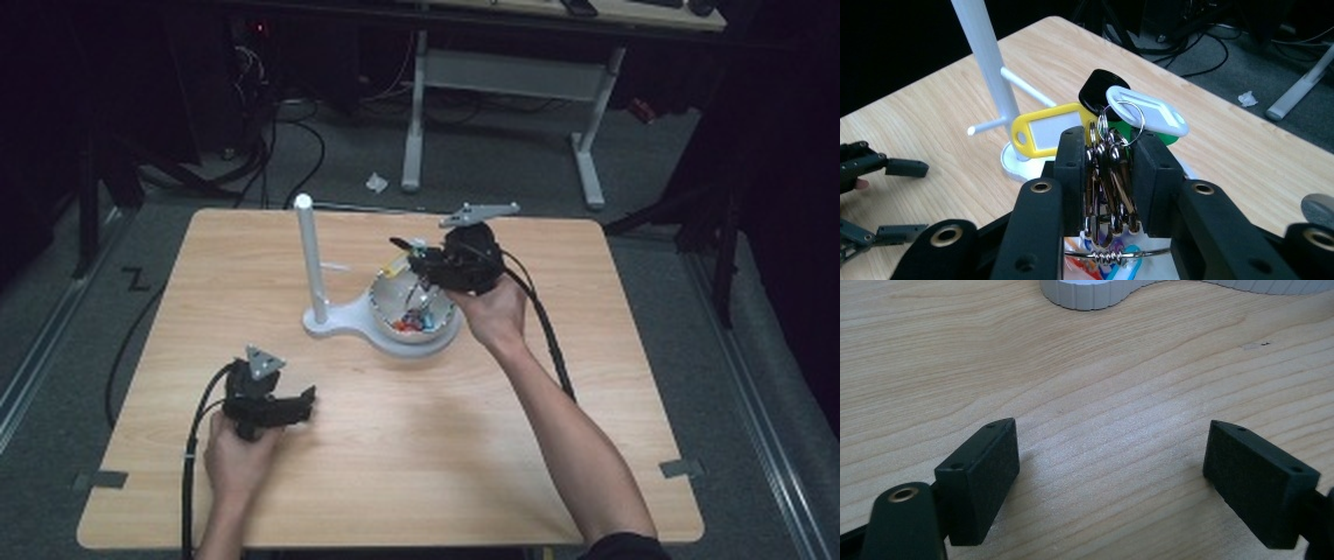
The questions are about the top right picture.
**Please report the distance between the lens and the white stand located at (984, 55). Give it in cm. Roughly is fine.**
I'd say 19 centimetres.

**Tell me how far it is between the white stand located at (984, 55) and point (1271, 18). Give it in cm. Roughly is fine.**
Just about 149 centimetres.

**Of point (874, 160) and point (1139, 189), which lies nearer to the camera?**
Point (1139, 189) is nearer.

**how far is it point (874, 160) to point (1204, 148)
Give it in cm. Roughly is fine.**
Looks like 38 centimetres.

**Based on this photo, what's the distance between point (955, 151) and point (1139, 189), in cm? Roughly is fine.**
approx 31 centimetres

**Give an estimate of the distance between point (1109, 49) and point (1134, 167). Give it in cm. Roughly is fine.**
Around 40 centimetres, point to point.

